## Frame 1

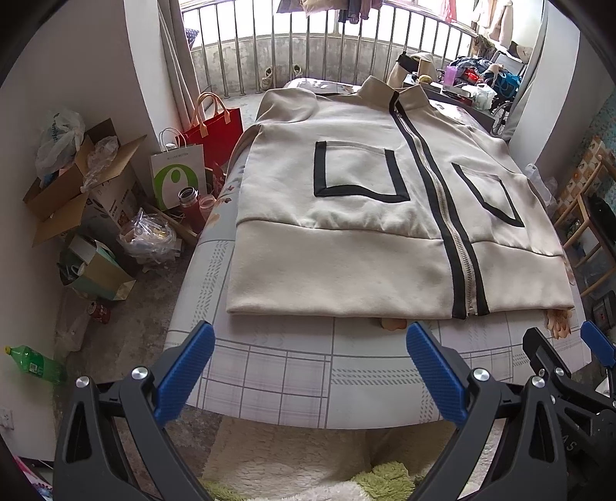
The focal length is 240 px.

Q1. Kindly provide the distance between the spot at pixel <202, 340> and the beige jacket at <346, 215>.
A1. roughly 18.9 centimetres

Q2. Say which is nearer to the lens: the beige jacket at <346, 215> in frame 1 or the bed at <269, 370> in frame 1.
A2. the bed

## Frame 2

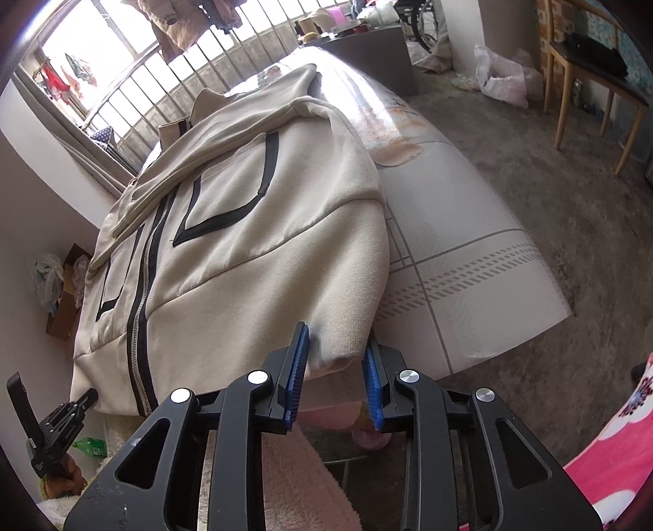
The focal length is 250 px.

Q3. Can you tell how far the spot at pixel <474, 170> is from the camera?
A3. roughly 14.9 centimetres

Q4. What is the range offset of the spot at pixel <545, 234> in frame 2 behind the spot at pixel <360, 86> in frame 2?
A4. roughly 27.0 centimetres

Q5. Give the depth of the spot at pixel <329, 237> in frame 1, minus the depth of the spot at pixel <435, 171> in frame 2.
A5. 7.3 centimetres

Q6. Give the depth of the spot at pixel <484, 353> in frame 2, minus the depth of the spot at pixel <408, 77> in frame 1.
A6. -90.7 centimetres

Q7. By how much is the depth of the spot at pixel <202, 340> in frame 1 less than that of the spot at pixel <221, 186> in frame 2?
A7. 13.0 centimetres

